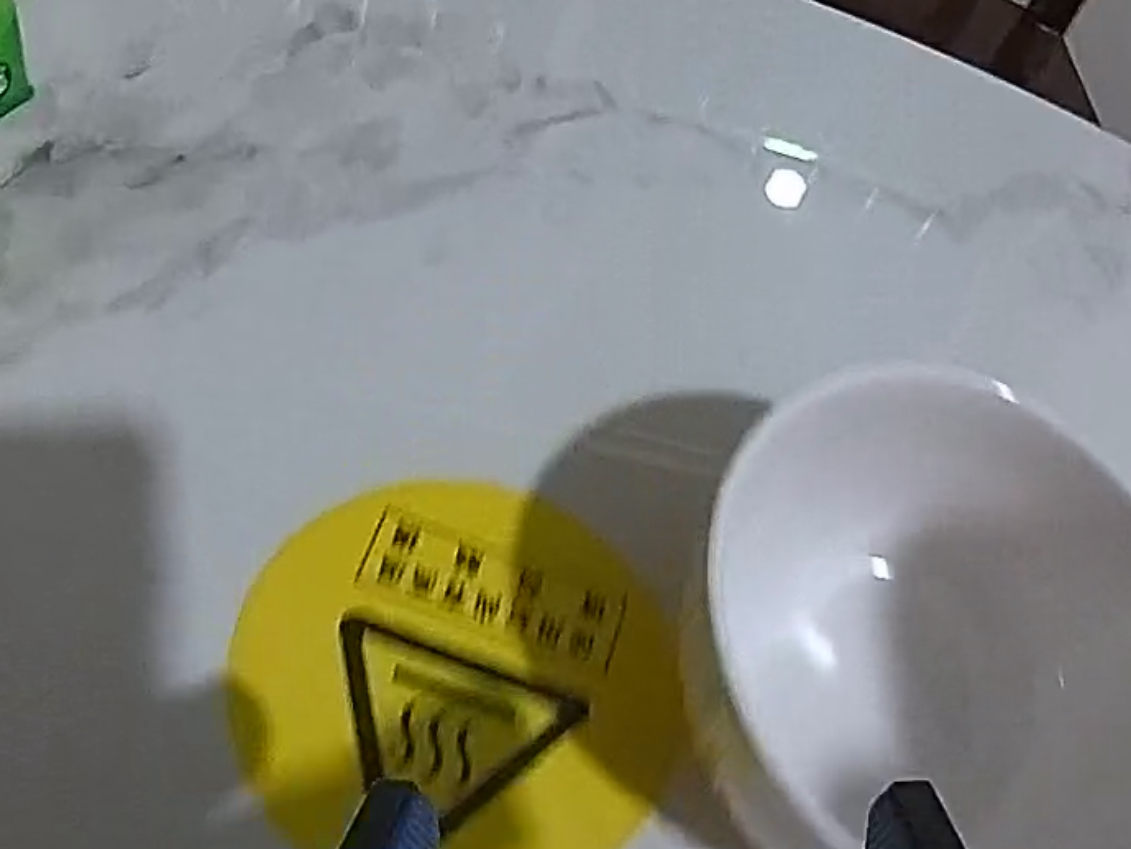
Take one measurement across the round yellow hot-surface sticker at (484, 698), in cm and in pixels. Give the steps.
Real span ~ 10.0 cm
Endpoints: (241, 613), (674, 766)
Span in the image = sqrt((674 - 241)**2 + (766 - 613)**2) = 459 px
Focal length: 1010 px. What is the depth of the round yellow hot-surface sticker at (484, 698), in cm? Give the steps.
Depth = focal length * real span / span in the image = 1010 * 10.0 / 459 = 22.0 cm
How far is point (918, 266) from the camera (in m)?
0.320
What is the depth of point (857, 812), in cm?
22.4
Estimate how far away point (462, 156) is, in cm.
28.4
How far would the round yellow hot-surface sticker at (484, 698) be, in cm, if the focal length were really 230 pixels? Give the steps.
Depth = focal length * real span / span in the image = 230 * 10.0 / 459 = 5.0 cm
